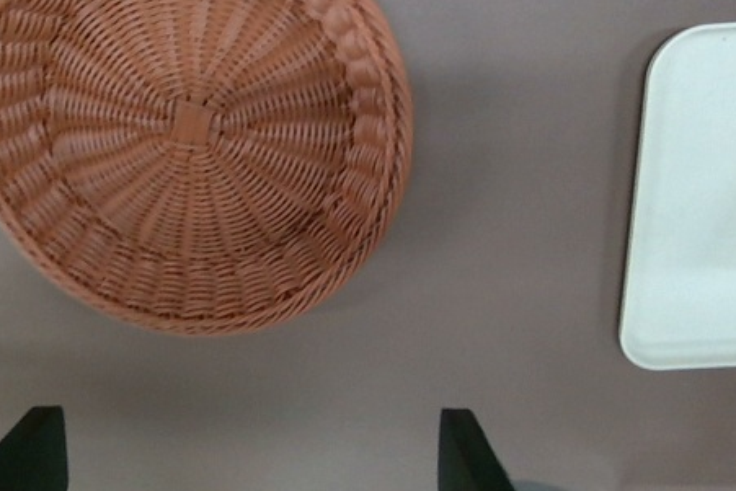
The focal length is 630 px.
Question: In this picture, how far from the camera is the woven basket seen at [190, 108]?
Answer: Approx. 43.7 centimetres

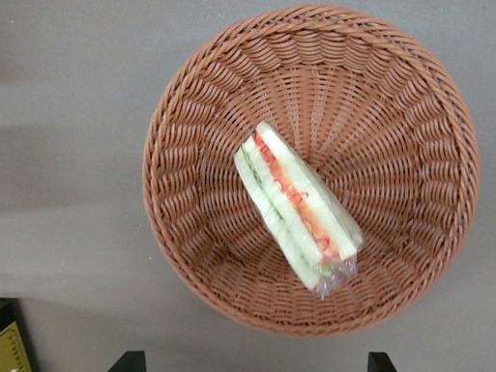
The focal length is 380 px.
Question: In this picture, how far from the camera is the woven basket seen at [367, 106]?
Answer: Approx. 33.7 centimetres

